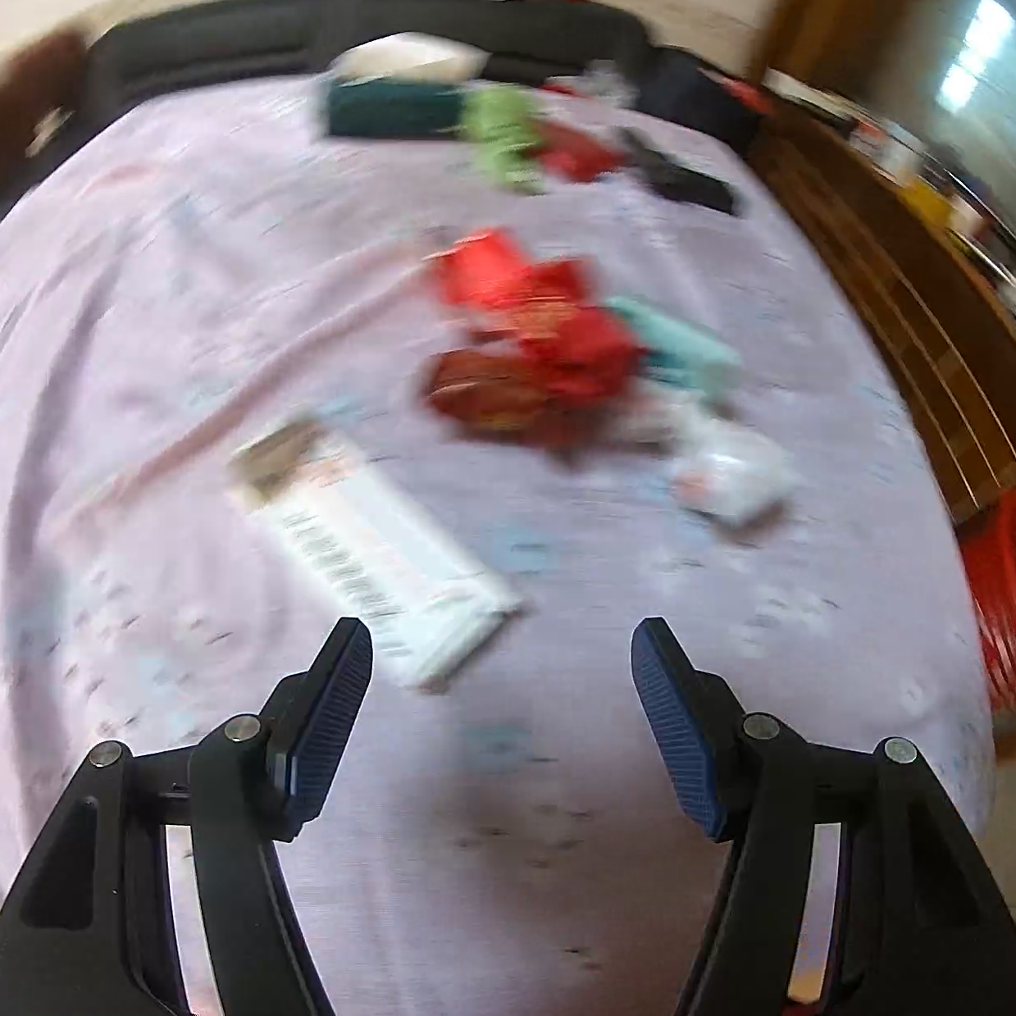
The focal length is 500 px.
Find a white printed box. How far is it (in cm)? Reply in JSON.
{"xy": [375, 557], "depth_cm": 18.7}
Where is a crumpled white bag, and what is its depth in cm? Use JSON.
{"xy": [731, 475], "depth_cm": 21.1}
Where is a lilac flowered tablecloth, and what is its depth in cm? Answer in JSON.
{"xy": [96, 408], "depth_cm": 20.2}
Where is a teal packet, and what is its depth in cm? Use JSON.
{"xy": [676, 353], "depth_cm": 22.5}
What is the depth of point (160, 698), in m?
0.152
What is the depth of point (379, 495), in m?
0.200
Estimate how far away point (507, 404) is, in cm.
21.5
